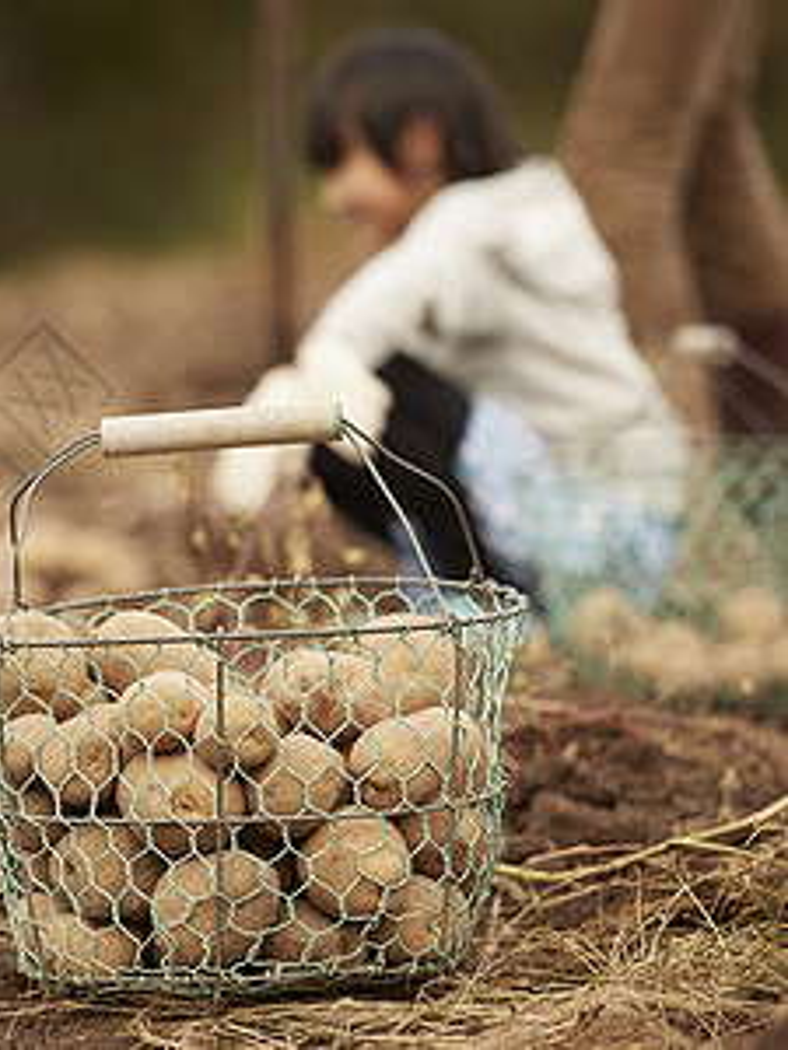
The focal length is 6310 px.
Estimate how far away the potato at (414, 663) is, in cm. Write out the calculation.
Opposite edges: (361, 653), (463, 653)
True size ≈ 4.9 cm
Size in the image = 463 - 361 = 102 px
Distance = focal length * true size / size in the image = 6310 * 4.9 / 102 = 303.1 cm
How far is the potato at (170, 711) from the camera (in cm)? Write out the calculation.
Opposite edges: (119, 699), (211, 698)
True size ≈ 4.4 cm
Size in the image = sqrt((211 - 119)^2 + (699 - 698)^2) = 92 px
Distance = focal length * true size / size in the image = 6310 * 4.4 / 92 = 301.8 cm
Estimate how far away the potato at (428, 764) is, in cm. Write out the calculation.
Opposite edges: (351, 776), (490, 750)
True size ≈ 6.7 cm
Size in the image = sqrt((490 - 351)^2 + (776 - 750)^2) = 141 px
Distance = focal length * true size / size in the image = 6310 * 6.7 / 141 = 299.8 cm
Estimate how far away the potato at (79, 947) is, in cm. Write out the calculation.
Opposite edges: (32, 937), (140, 957)
True size ≈ 5.3 cm
Size in the image = sqrt((140 - 32)^2 + (957 - 937)^2) = 110 px
Distance = focal length * true size / size in the image = 6310 * 5.3 / 110 = 304.0 cm
